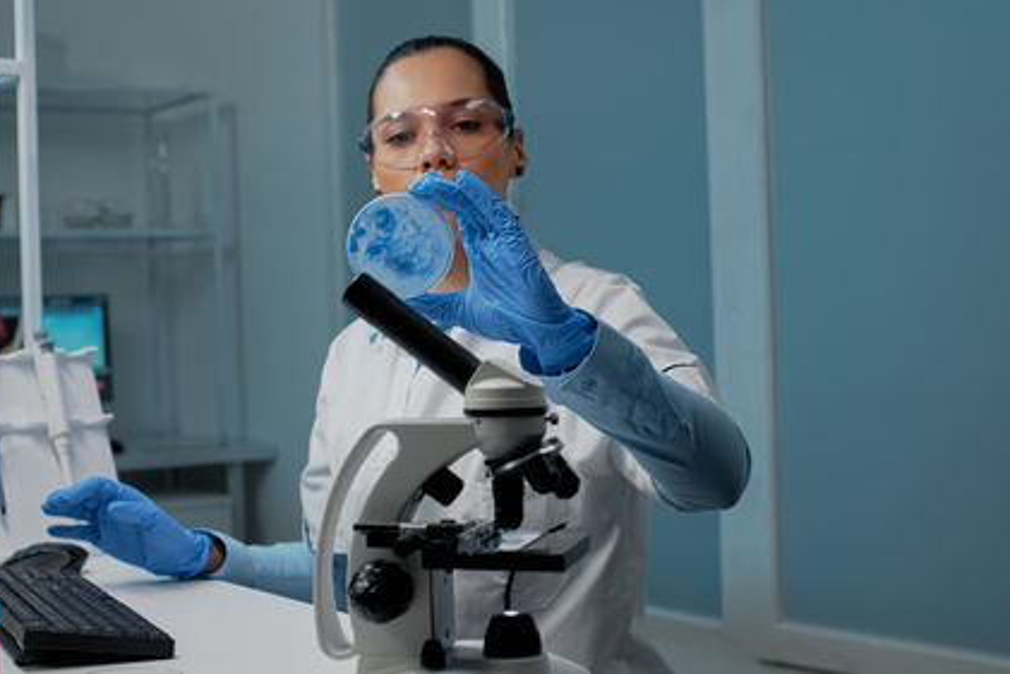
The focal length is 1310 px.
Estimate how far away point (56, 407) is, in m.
1.85
